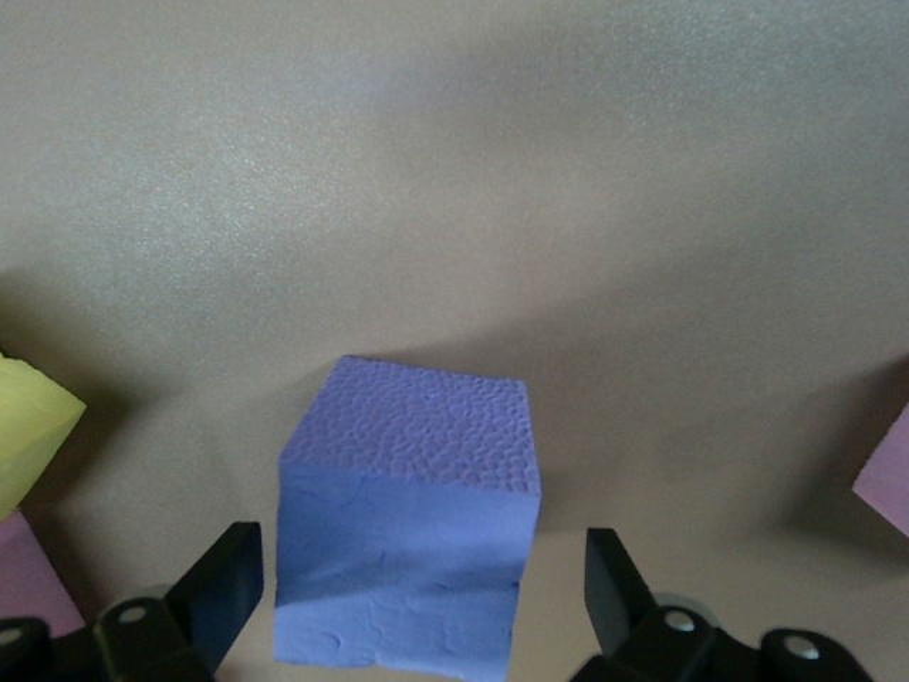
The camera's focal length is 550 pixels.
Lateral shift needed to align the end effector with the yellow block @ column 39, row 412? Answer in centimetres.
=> 12.1 centimetres to the left
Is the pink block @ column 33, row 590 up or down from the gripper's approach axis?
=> Down
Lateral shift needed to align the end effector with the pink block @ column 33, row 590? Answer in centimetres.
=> 14.8 centimetres to the left
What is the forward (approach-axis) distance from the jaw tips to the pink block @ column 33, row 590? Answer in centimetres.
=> About 3.6 centimetres
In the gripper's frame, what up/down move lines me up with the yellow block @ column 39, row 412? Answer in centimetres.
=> 4.1 centimetres up
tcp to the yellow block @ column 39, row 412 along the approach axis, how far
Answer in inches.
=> About 0.4 inches
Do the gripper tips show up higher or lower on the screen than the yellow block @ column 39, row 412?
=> Lower
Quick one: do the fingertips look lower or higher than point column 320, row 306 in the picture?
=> Lower
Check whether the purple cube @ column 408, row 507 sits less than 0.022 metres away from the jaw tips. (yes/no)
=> No
